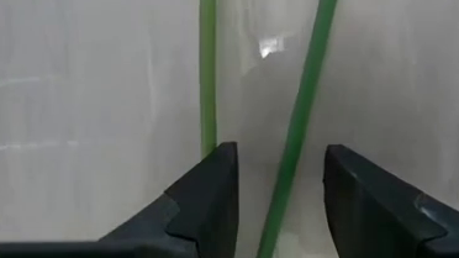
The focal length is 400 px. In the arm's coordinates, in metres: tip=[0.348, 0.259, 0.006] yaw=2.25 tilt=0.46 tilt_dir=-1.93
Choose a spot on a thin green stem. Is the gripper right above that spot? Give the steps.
Thin green stem: pixel (307, 101)
Going straight down, the gripper lands at: (280, 162)
Offset right in the image ≈ 0.008 m
Offset up in the image ≈ 0.017 m
Image right, in the arm's axes = (cos(yaw), sin(yaw)) = (cos(2.25), sin(2.25)) = (-0.628, 0.778)
Image up, in the arm's axes = (-sin(yaw), cos(yaw)) = (-0.778, -0.628)
Move = offset right × image right + offset up × image up = 0.008 × (-0.628, 0.778) + 0.017 × (-0.778, -0.628) = (-0.018, -0.004) m
Goal = tip + move = (0.348, 0.259) + (-0.018, -0.004) = (0.330, 0.255) m
Distance to move = √((-0.018)² + (-0.004)²) = 0.018 m
Lined up (within 0.02 m)? 0.018 < 0.02, so yes
